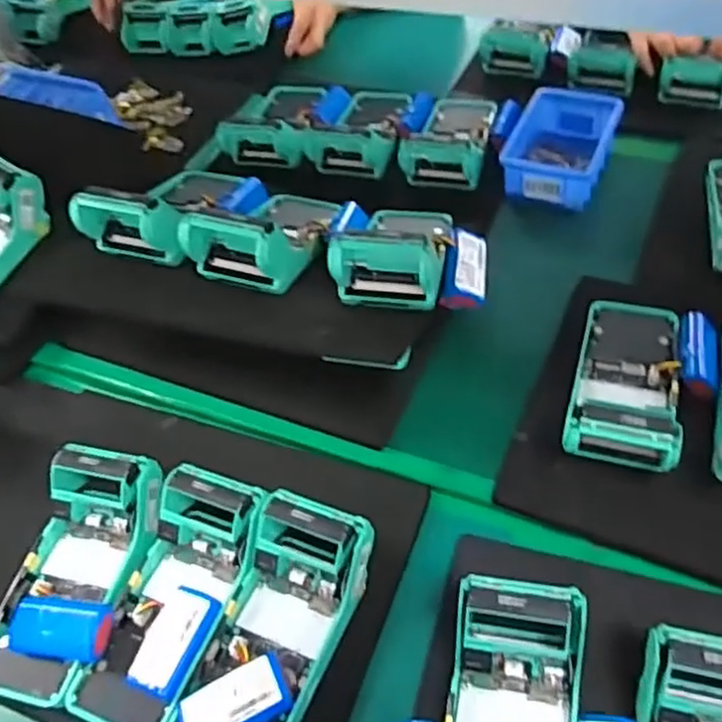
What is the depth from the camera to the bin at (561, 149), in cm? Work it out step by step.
Edge pixels: (576, 90), (539, 202)
Physical size across the view ~ 13.1 cm
Apparent size = sqrt((576 - 539)**2 + (202 - 90)**2) = 118 px
Focal length ~ 680 px
Distance from the camera = focal length * physical size / apparent size = 680 * 13.1 / 118 = 75.5 cm
